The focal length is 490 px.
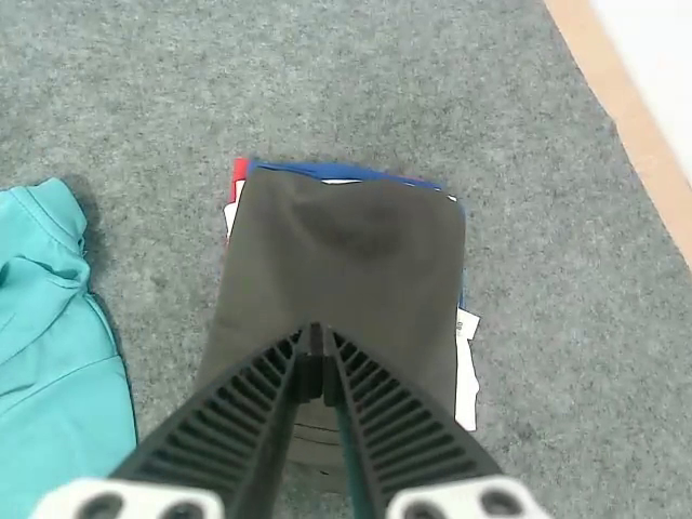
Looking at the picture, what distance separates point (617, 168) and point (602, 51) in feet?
0.389

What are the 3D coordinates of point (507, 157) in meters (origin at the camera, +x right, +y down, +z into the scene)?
(0.127, -0.086, 0.409)

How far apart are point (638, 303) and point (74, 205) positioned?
0.421 meters

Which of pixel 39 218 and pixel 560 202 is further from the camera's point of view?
pixel 560 202

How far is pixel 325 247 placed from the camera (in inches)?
11.45

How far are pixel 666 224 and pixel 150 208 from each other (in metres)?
0.419

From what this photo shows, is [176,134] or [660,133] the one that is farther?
[660,133]

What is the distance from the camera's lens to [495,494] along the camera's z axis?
0.076m

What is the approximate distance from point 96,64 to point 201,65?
0.244 feet

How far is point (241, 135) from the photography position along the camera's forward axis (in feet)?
1.207

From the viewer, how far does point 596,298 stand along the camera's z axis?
391 mm

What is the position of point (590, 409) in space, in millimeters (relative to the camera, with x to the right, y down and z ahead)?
(174, 111, 364)

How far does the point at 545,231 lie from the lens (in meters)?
0.399

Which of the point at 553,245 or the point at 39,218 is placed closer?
the point at 39,218

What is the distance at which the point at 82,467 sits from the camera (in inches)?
11.55

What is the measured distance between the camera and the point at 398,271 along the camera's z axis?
11.19 inches

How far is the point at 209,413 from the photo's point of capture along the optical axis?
93mm

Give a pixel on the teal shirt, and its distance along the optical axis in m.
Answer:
[43,358], 0.306 m
